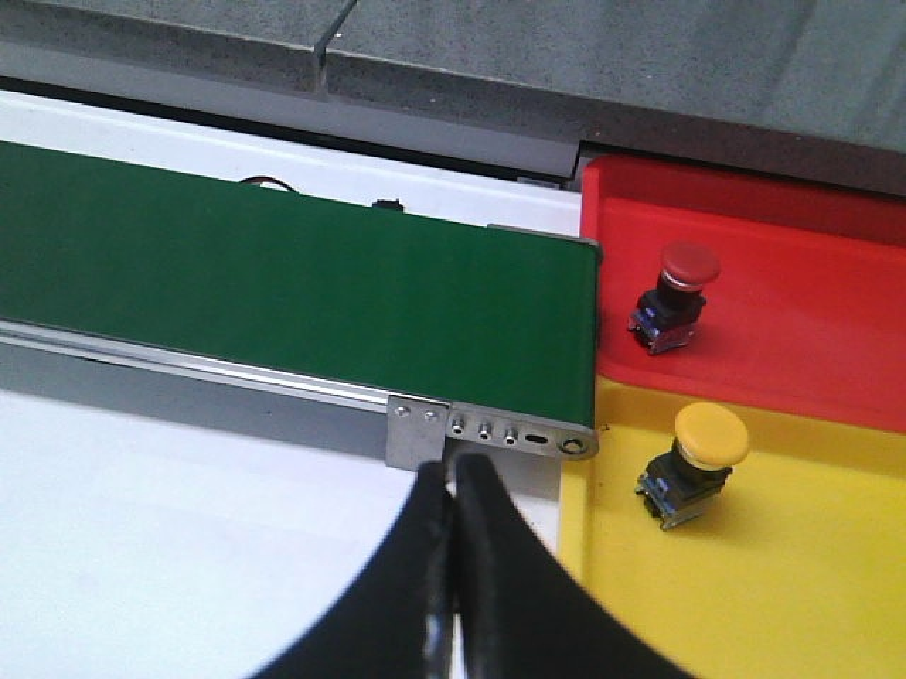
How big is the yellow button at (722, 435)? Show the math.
Real size ≈ 3.5 cm
Opposite edges: (677, 435), (748, 435)
Size in pixels = 748 - 677 = 71 px
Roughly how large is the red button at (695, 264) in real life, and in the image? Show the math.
Real size ≈ 3.4 cm
Opposite edges: (663, 264), (718, 264)
Size in pixels = 718 - 663 = 55 px
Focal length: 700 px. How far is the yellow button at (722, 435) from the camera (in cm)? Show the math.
Depth = focal length · real size / size in pixels = 700 · 3.5 / 71 = 34.5 cm
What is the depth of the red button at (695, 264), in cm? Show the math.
Depth = focal length · real size / size in pixels = 700 · 3.4 / 55 = 43.3 cm
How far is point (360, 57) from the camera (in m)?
0.559
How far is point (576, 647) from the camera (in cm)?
6.4
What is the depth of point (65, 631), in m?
0.342
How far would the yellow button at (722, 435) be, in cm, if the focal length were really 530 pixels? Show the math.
Depth = focal length · real size / size in pixels = 530 · 3.5 / 71 = 26.1 cm
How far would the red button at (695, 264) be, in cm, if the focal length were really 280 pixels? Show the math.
Depth = focal length · real size / size in pixels = 280 · 3.4 / 55 = 17.3 cm
